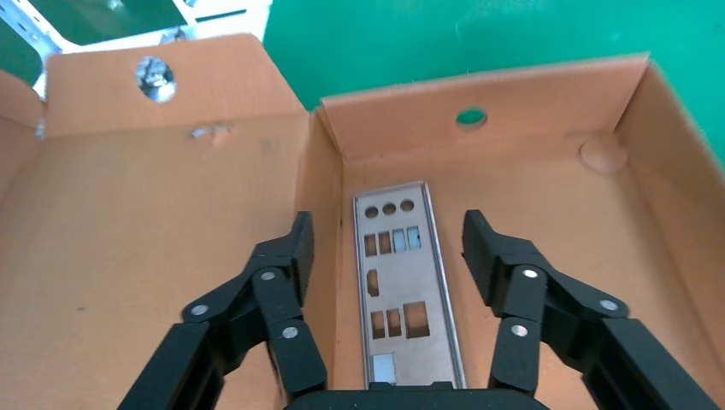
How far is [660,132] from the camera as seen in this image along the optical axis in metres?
0.187

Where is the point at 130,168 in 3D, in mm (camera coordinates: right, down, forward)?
(-131, -23, 208)

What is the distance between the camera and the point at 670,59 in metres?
0.250

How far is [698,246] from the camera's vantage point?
0.172 meters

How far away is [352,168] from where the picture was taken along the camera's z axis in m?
0.251

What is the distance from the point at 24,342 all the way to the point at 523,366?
0.211 m

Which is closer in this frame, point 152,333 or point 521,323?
point 521,323

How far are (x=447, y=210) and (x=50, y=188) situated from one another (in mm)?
231

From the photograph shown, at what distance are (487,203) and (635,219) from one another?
78 mm

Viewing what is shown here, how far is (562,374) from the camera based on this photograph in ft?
0.574

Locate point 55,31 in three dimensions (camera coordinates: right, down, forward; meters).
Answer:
(-0.536, -0.312, 0.643)

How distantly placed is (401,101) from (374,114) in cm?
1.8

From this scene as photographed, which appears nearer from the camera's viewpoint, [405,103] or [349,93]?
[405,103]

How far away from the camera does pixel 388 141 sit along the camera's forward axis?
0.778ft

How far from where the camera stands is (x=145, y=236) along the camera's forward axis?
0.185 meters

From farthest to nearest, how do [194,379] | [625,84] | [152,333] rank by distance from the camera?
[625,84] > [152,333] > [194,379]

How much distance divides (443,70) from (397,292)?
175 millimetres

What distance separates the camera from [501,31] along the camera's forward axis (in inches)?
11.43

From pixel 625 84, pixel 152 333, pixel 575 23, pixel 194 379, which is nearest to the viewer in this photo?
pixel 194 379

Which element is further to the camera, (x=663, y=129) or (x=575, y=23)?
(x=575, y=23)

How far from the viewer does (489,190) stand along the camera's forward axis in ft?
0.743

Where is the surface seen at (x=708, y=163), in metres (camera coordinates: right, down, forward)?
(0.149, -0.020, 0.160)
